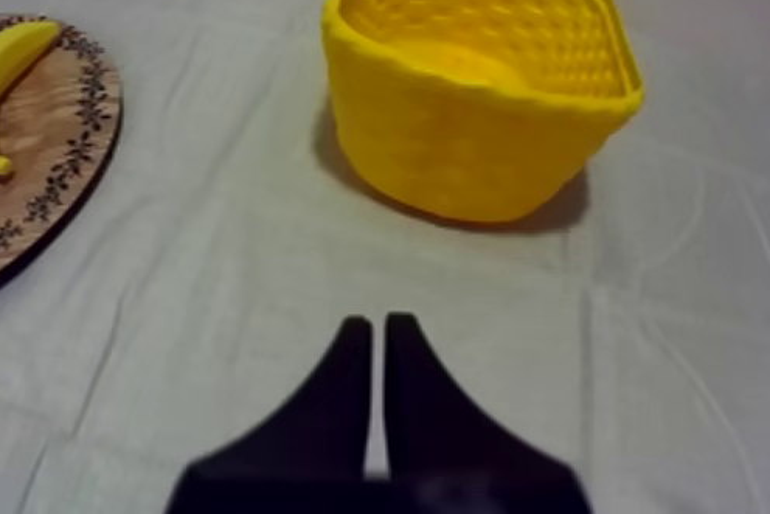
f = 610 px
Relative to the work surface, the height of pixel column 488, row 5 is 49 mm.
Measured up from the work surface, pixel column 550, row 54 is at 37 mm.
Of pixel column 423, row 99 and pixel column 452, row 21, pixel column 423, row 99 is higher.
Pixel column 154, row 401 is 0 mm above the work surface.
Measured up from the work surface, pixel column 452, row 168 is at 49 mm.
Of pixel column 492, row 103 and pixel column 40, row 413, pixel column 492, row 103 is higher.
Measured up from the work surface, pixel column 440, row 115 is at 84 mm.
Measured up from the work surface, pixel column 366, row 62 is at 100 mm.
